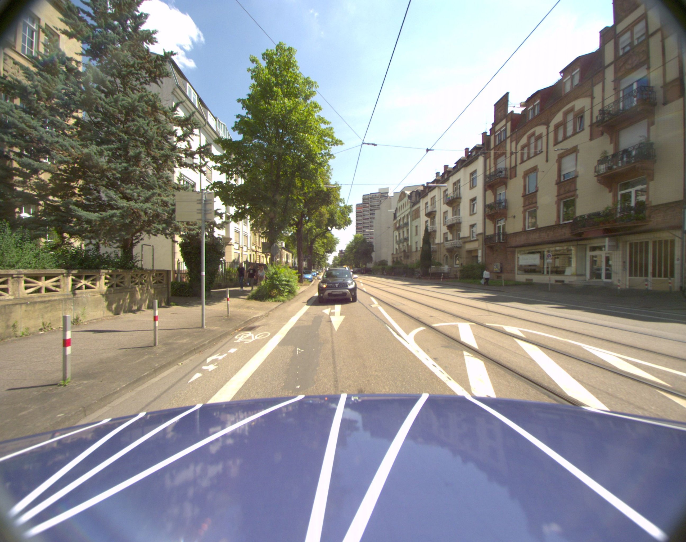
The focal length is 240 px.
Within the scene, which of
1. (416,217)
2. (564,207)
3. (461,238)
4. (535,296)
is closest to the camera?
(535,296)

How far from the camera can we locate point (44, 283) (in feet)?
18.1

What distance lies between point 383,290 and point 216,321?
1185 cm

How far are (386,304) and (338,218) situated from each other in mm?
22633

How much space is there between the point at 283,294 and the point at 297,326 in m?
5.73

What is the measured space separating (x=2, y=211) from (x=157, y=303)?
437 centimetres

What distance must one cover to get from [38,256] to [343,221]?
27.9 m

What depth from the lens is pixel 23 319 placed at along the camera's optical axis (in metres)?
5.05

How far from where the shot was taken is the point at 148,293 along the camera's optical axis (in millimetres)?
8652

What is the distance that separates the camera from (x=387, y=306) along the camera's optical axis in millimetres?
10109

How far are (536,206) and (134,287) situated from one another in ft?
97.1

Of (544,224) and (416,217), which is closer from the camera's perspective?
(544,224)

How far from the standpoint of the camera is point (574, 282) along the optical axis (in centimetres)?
1843

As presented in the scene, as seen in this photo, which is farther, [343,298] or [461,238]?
[461,238]

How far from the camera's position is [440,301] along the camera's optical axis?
11.8 metres

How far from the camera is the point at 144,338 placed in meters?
5.63

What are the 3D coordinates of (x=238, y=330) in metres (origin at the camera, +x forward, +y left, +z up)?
(6.77, 2.98, -1.60)

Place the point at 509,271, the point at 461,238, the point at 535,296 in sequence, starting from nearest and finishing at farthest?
1. the point at 535,296
2. the point at 509,271
3. the point at 461,238

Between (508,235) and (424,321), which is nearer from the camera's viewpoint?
(424,321)

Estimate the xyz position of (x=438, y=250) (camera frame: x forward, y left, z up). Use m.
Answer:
(41.37, -16.20, 3.99)

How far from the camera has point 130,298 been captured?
7.84 meters

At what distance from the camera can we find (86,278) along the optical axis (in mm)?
6387

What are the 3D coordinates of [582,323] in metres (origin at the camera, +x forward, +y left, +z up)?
(7.25, -7.17, -1.48)
